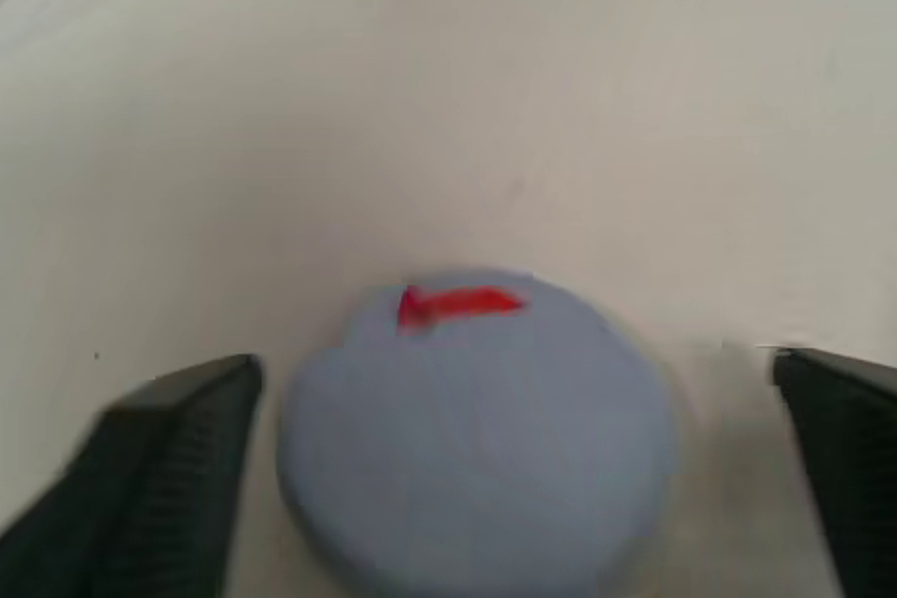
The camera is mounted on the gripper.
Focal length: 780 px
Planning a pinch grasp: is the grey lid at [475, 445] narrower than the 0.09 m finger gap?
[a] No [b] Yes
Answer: b
